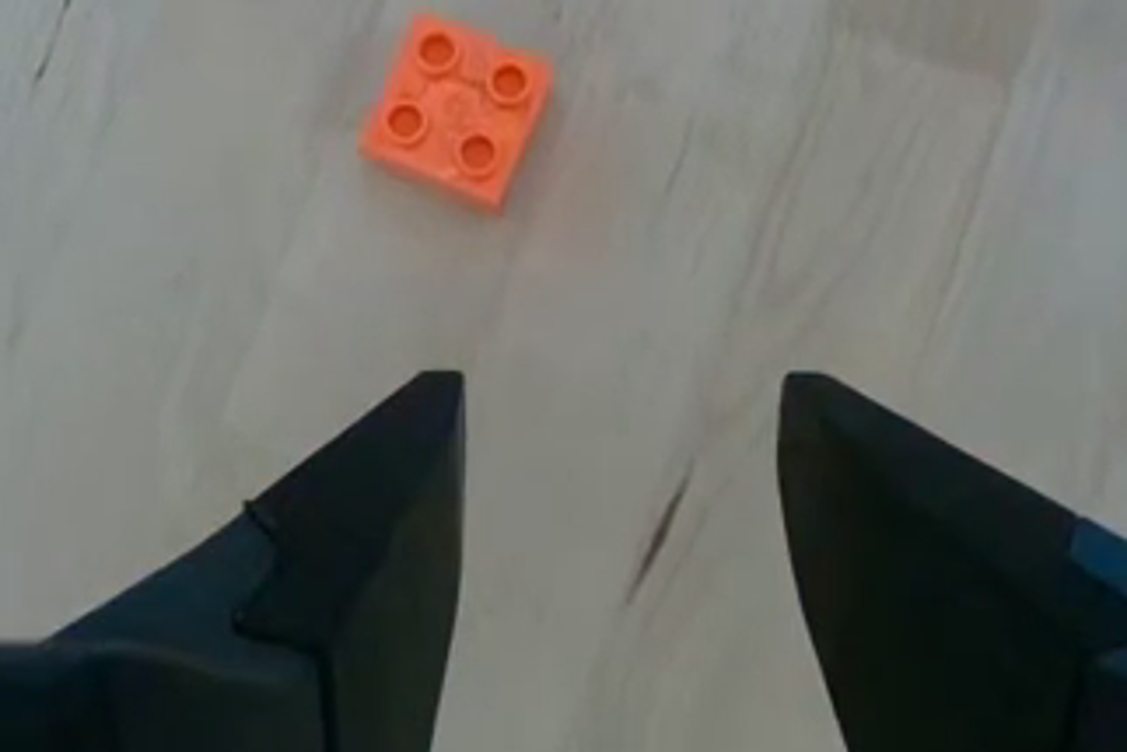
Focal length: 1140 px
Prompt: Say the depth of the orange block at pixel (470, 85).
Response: 23.5cm

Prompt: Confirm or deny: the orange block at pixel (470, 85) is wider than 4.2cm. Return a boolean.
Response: false

